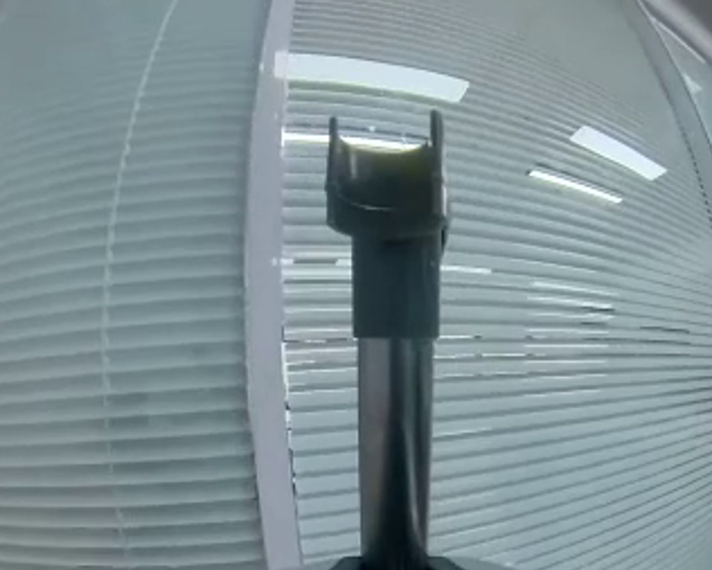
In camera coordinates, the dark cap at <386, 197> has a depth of 82 millimeters.
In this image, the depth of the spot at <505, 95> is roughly 449 millimeters.
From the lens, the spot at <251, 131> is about 359 millimeters away.
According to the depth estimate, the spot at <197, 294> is 301 millimeters from the camera.
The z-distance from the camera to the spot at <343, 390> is 299 millimeters.
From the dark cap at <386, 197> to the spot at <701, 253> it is 736 millimeters.
